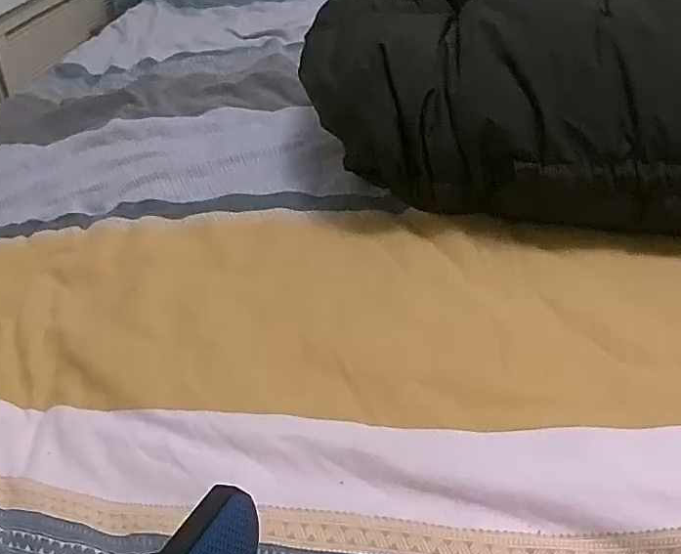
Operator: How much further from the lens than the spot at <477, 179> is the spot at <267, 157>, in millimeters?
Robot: That's about 152 mm.
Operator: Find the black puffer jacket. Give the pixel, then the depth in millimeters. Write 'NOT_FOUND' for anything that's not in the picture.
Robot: <649, 81>, 289 mm
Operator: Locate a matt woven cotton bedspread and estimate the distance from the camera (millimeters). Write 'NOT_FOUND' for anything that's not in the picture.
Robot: <404, 324>, 312 mm
